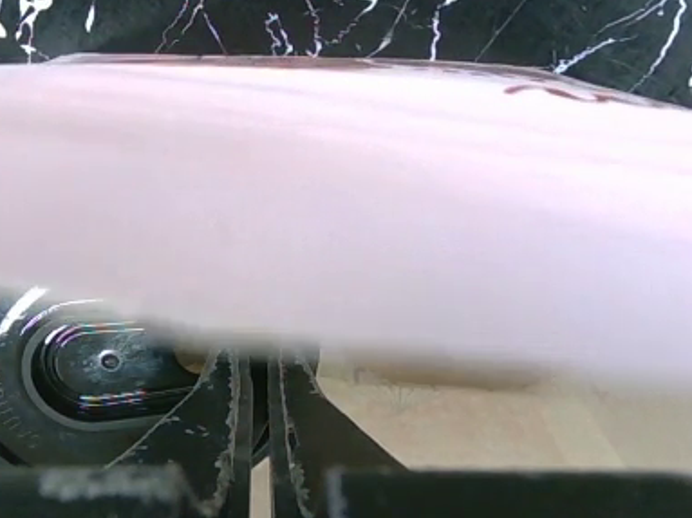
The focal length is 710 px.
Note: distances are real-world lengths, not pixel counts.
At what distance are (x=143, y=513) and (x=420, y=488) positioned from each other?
0.013 meters

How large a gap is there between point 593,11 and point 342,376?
0.169 m

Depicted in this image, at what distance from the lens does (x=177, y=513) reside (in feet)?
0.123

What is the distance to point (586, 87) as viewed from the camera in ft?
0.913

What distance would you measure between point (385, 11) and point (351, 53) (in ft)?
0.065

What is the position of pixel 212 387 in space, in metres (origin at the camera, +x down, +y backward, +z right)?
(0.020, -0.108, -0.021)

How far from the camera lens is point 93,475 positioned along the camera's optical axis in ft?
0.110

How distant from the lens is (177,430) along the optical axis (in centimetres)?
9.0

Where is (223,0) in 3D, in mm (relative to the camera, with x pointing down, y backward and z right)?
(-99, -268, -47)

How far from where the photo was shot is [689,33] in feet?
0.913

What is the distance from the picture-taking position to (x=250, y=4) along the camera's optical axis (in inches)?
10.58

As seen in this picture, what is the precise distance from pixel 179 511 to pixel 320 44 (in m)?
0.257

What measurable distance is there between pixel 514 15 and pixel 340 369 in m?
0.152

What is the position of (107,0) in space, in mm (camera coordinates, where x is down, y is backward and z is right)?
(-101, -266, -93)

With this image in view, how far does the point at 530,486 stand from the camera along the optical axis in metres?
0.035

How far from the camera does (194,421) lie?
0.094m

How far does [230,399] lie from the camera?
0.103 metres
